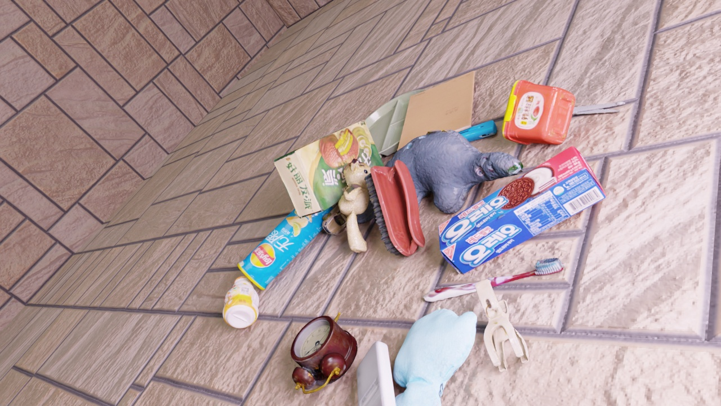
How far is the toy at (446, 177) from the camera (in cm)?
84.3
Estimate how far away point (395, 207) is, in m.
0.77
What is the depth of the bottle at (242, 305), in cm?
95.3
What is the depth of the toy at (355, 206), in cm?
87.6
